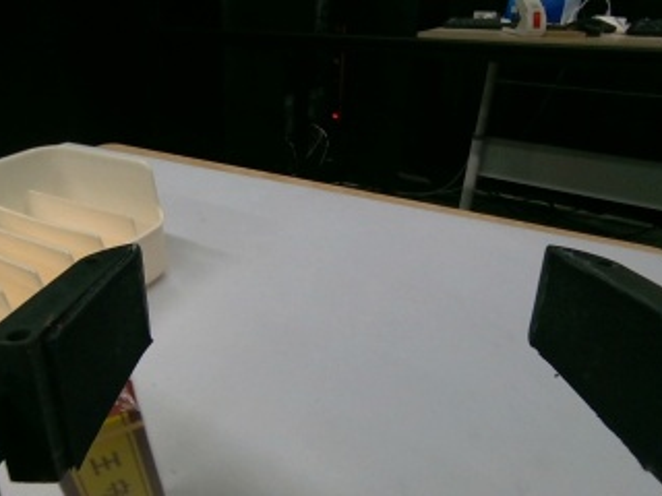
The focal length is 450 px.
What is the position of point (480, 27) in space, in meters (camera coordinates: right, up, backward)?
(0.417, 0.616, -1.282)

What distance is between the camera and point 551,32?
1154mm

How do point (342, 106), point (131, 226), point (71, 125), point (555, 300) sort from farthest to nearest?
point (342, 106) > point (71, 125) > point (131, 226) > point (555, 300)

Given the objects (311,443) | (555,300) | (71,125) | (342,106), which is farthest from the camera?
(342,106)

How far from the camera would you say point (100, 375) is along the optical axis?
7.3 centimetres

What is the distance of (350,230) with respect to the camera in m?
0.443

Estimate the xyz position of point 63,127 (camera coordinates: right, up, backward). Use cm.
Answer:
(-83.7, 37.8, -134.2)

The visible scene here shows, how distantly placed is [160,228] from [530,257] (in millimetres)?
317

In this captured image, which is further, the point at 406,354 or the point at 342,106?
the point at 342,106

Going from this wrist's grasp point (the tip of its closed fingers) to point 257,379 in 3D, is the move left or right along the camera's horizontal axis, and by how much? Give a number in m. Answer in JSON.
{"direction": "left", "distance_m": 0.047}

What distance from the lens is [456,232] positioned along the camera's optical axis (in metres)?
0.447

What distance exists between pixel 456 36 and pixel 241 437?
3.821 ft

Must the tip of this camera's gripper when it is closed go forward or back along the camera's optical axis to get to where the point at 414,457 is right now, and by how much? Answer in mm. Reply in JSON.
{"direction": "forward", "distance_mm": 123}

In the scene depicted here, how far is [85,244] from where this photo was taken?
303mm

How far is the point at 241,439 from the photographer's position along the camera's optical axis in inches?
9.42

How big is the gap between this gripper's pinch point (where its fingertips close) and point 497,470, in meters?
0.181

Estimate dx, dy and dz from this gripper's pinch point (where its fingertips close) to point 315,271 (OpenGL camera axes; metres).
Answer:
(-0.014, -0.014, -0.268)

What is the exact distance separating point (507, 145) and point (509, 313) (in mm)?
1434

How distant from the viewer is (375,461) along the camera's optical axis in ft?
0.766

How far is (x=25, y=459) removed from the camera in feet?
0.199

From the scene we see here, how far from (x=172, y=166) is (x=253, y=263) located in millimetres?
272

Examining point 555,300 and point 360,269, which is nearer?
point 555,300

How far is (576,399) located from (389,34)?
160.0 cm

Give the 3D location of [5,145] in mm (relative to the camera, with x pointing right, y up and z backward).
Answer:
(-924, 291, -1203)

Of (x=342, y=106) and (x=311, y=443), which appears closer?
(x=311, y=443)

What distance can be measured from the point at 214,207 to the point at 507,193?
1.635m

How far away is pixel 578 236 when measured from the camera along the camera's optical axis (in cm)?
45.6
